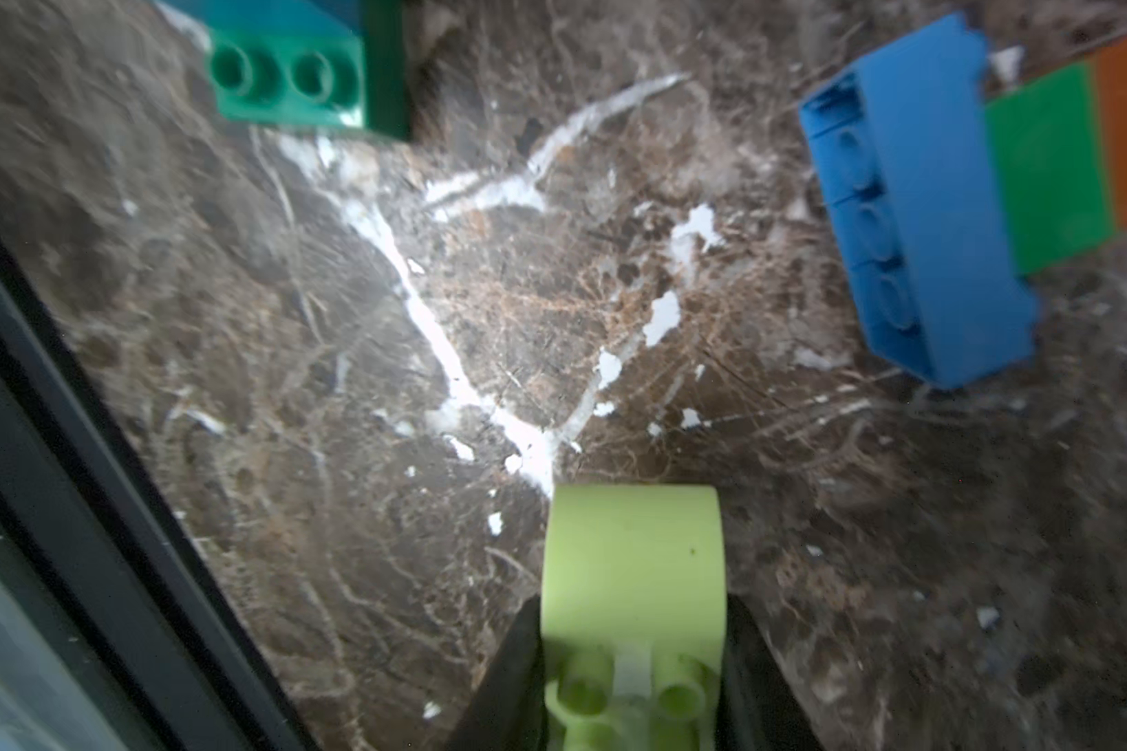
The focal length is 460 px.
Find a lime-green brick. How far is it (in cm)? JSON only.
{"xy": [1043, 130], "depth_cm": 8.5}
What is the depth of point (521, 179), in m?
0.118
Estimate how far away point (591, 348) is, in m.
0.128
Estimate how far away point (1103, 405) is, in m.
0.131
